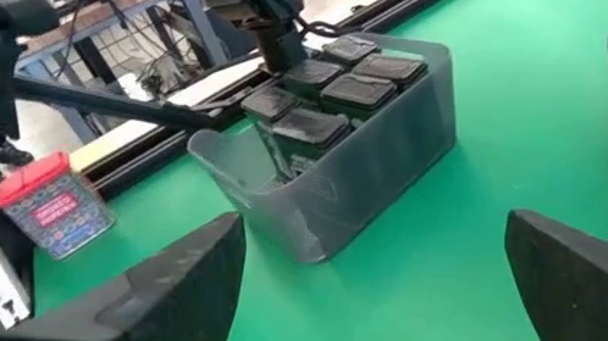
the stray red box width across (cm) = 6.9
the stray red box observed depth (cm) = 42.4
